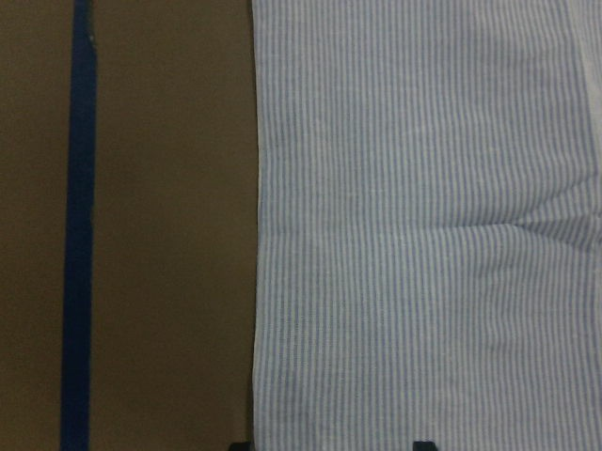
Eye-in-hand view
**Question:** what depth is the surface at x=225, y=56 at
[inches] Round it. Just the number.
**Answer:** 7

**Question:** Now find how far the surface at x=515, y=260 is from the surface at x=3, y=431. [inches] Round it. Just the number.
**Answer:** 8

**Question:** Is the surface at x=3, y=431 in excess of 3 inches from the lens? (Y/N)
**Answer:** Y

